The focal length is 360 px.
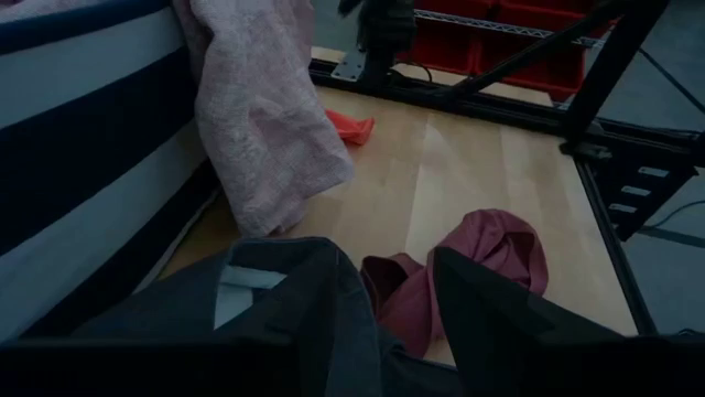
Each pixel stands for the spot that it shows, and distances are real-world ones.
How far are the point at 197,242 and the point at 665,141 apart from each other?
79.3 cm

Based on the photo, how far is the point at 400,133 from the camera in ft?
1.94

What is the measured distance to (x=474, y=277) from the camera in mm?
83

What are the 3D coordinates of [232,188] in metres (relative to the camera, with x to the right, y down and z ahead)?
(-0.091, -0.011, 0.266)

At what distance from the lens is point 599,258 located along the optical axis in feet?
1.43

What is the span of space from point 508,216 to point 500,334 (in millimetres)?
338

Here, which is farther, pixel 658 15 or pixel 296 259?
pixel 658 15

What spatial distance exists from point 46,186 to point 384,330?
0.775ft

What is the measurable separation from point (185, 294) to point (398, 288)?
190mm

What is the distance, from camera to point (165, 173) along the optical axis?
0.998 ft

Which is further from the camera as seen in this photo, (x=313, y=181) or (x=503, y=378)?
(x=313, y=181)

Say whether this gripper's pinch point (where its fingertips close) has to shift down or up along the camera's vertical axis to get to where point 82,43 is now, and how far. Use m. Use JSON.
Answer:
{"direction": "up", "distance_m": 0.097}

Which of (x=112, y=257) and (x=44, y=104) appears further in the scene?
(x=112, y=257)

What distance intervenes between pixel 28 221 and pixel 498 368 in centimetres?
23.4

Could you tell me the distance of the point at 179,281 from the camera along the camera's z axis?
204 millimetres

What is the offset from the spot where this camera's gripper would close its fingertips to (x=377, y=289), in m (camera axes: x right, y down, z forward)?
(0.010, 0.061, 0.217)

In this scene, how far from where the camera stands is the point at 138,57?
212mm

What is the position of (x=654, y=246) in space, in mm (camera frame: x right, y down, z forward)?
(1438, 212, 1693)

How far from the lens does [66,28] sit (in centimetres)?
16.3

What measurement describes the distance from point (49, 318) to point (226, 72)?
0.20 meters

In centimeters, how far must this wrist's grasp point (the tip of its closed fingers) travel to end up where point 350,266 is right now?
16.9

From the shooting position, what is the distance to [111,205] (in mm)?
250

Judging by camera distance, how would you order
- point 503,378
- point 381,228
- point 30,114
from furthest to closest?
point 381,228 → point 30,114 → point 503,378

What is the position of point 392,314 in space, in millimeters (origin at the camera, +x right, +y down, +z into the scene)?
(32, 96, 306)

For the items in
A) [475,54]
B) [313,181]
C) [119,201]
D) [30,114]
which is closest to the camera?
[30,114]

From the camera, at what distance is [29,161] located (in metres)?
0.17

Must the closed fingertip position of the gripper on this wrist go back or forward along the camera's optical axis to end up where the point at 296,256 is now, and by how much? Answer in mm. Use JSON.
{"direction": "forward", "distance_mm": 164}
